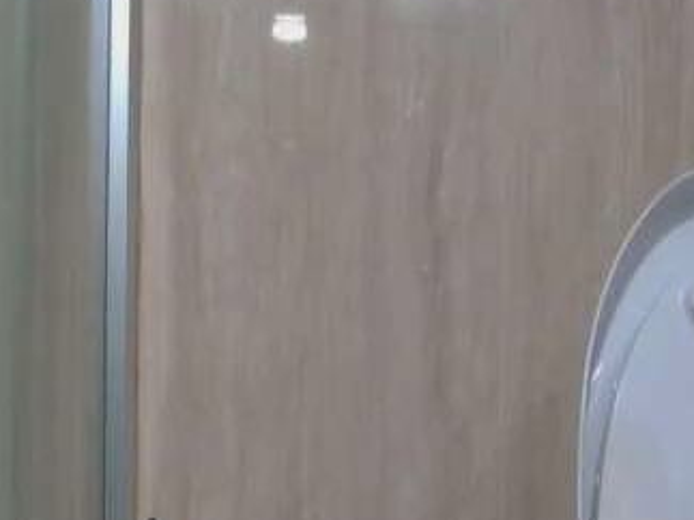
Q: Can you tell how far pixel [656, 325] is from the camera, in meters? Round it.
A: 0.57 m or so.
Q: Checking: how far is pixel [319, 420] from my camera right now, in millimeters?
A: The camera is 766 mm from pixel [319, 420].
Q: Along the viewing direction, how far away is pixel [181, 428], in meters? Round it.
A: I'd say 0.75 m.
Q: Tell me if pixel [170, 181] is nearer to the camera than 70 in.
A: Yes
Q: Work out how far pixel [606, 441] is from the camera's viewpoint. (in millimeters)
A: Close to 520 mm.
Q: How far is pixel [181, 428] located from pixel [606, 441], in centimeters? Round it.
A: I get 44 cm.
